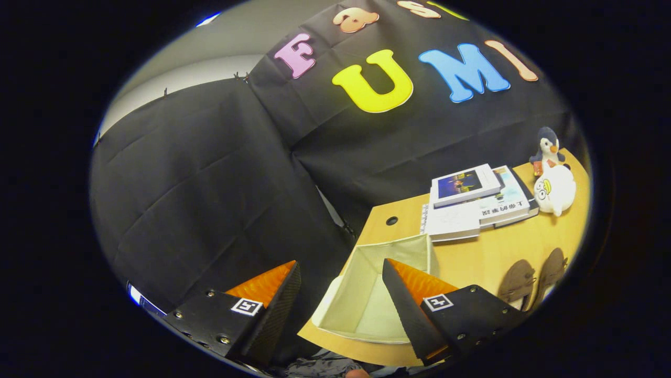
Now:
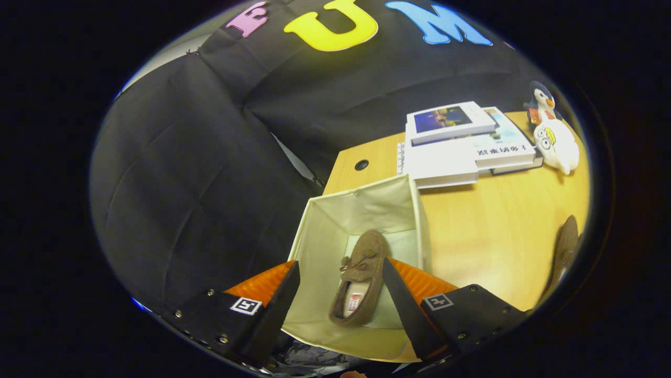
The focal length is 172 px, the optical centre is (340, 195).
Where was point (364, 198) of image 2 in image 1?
[395, 247]
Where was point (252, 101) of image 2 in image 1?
[301, 150]
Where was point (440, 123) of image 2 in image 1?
[457, 188]
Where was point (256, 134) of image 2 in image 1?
[301, 181]
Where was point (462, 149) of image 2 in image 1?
[471, 210]
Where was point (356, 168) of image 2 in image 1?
[387, 223]
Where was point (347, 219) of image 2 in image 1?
[380, 262]
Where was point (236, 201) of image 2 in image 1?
[276, 237]
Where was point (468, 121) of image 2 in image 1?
[479, 185]
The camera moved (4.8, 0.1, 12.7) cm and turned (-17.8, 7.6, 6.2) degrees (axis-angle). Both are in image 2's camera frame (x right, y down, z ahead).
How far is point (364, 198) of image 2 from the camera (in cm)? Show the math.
Match in image 1: (395, 247)
Lens distortion: too large to triangulate
Estimated depth ≈ 28.5 cm
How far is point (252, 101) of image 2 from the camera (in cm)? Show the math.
Match in image 1: (301, 150)
Lens distortion: too large to triangulate
Estimated depth ≈ 67.1 cm
